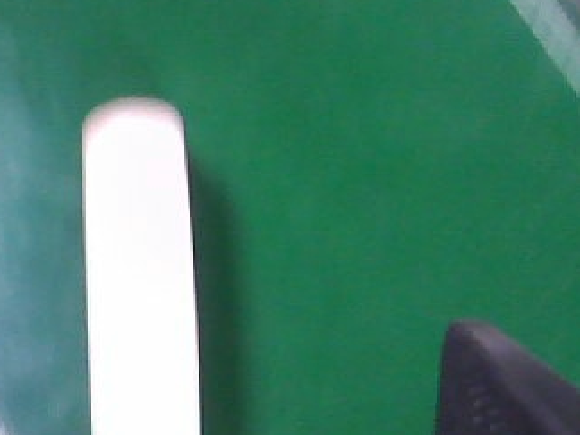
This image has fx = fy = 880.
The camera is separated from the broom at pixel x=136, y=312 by thirty-one centimetres.
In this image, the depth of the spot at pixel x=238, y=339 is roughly thirty-seven centimetres.
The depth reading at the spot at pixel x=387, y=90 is forty-one centimetres.
